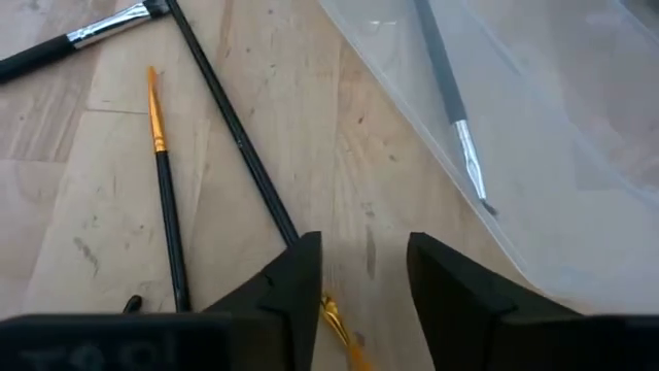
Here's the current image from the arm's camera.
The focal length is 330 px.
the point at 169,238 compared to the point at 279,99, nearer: The point at 169,238.
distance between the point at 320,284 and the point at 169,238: 5.3 cm.
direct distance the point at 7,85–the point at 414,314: 17.0 cm.
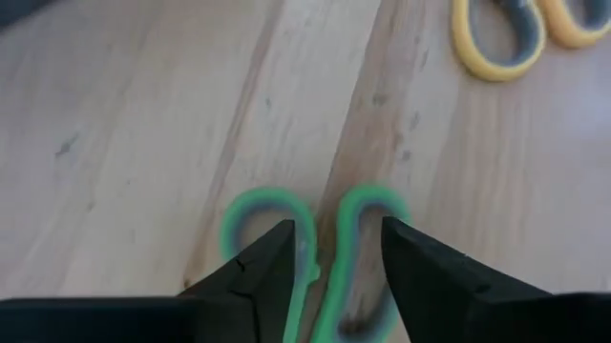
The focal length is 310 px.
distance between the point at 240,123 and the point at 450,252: 9.6 cm.
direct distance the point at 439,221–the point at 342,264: 5.1 cm.
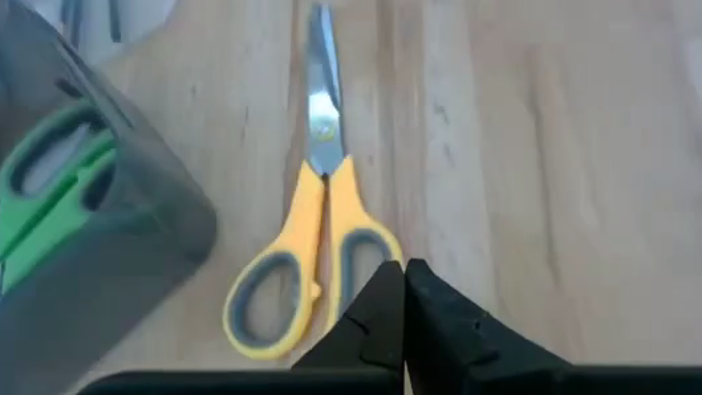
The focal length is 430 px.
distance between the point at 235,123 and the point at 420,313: 16.8 cm.
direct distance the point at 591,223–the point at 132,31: 26.1 cm.
